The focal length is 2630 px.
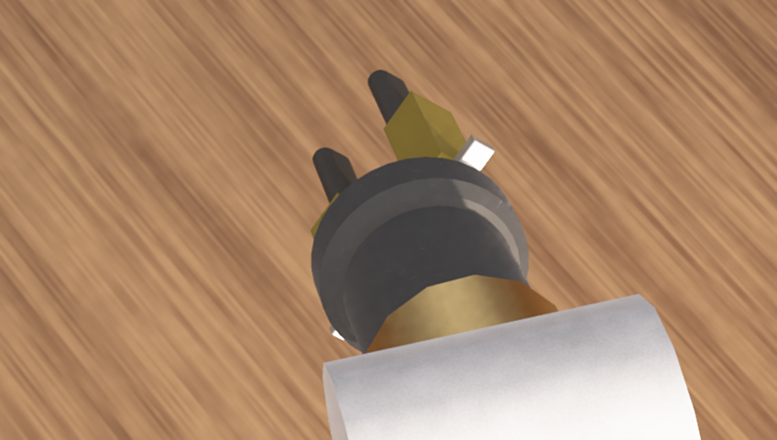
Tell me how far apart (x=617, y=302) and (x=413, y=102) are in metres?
0.197

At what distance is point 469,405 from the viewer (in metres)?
0.871

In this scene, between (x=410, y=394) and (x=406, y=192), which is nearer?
(x=410, y=394)

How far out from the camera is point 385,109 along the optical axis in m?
1.107

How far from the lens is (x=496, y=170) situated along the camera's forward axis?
4.662 feet

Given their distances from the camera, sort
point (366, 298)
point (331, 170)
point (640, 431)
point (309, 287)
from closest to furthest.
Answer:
point (640, 431) < point (366, 298) < point (331, 170) < point (309, 287)

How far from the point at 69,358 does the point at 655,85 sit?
0.354 metres

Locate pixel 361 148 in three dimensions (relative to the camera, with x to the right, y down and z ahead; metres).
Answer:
(-0.015, -0.039, 1.429)

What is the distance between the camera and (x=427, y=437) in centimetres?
86.6

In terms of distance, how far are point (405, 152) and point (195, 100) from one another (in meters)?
0.393

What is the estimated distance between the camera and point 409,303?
952 mm

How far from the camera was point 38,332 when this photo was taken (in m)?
1.378

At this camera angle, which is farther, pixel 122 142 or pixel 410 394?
pixel 122 142

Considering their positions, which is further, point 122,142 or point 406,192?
point 122,142

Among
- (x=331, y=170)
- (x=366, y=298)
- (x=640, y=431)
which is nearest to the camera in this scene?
(x=640, y=431)

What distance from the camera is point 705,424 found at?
134.8cm

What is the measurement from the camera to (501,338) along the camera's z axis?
0.896 meters

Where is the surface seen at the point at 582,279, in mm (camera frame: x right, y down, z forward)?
(102, 31, 1389)

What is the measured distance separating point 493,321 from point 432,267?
5.4 cm

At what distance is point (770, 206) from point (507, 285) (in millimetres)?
483

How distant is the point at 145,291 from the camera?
54.69 inches

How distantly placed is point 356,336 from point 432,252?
48mm

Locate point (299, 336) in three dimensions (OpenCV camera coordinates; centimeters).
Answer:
(-4.7, 6.1, 137.5)
